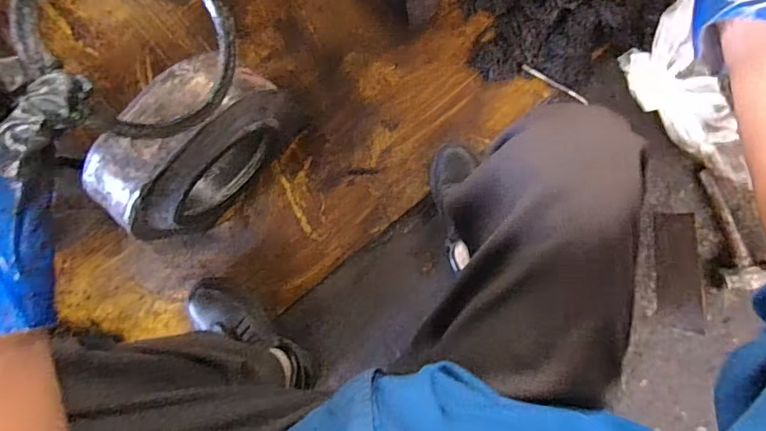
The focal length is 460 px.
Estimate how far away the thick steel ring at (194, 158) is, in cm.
73.1
